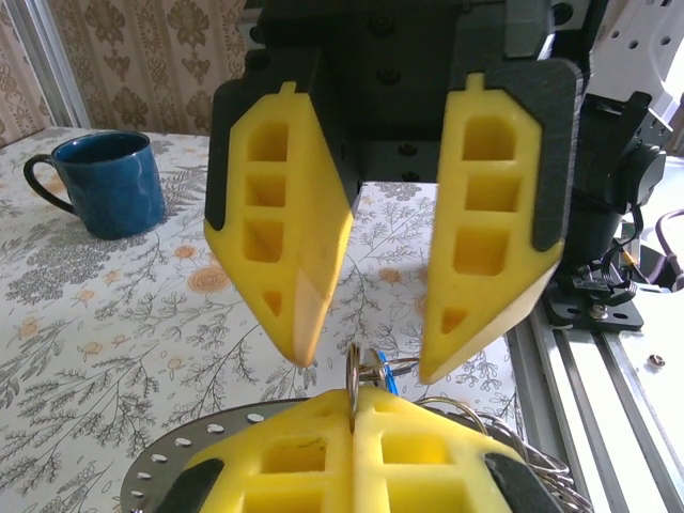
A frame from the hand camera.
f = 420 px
Relative to the gripper, the dark blue mug is on the left.
The forward distance from the fingertips along the tool axis to the dark blue mug is 305 mm.
